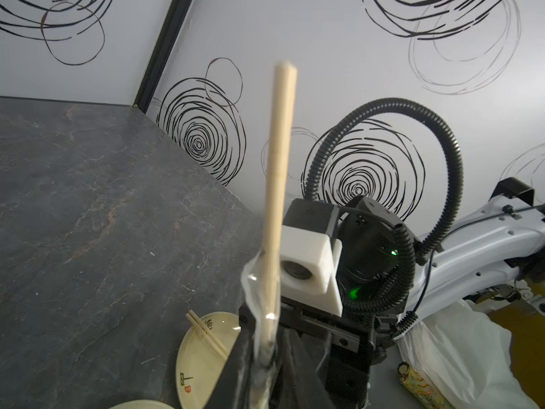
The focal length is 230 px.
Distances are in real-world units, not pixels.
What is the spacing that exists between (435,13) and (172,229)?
69.1cm

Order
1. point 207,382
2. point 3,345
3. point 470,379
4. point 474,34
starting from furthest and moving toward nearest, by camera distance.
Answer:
1. point 470,379
2. point 474,34
3. point 207,382
4. point 3,345

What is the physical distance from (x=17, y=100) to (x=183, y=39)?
40.6 cm

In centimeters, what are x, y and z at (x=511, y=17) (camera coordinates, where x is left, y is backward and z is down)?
(-47.6, -47.4, -34.9)

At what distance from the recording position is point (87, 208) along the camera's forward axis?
1.163 ft

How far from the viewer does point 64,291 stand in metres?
0.264

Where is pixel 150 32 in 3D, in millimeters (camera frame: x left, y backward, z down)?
(321, -597, -423)

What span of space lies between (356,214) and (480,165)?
556 millimetres

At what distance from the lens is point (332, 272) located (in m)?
0.141

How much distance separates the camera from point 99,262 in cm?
31.2

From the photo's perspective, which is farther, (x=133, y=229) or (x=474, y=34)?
(x=474, y=34)

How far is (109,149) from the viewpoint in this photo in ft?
1.570

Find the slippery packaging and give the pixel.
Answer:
(260, 300)

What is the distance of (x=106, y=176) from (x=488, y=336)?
92.4cm

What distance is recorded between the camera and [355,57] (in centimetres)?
55.5

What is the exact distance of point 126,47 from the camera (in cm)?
56.7

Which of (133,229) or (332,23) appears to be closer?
(133,229)

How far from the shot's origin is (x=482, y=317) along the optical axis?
23.79 inches

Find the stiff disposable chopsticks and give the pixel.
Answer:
(279,159)
